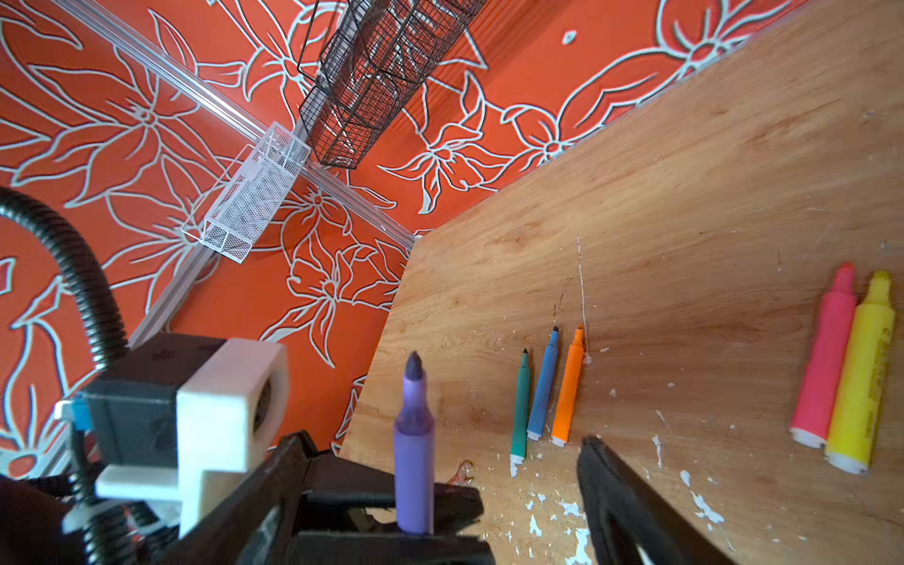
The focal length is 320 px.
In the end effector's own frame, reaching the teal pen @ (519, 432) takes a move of 91 mm right, 224 mm down and 181 mm forward.
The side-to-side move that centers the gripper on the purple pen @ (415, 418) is 8 mm left.
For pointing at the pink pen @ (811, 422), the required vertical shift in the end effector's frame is down.
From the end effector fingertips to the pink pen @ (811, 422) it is 257 mm.
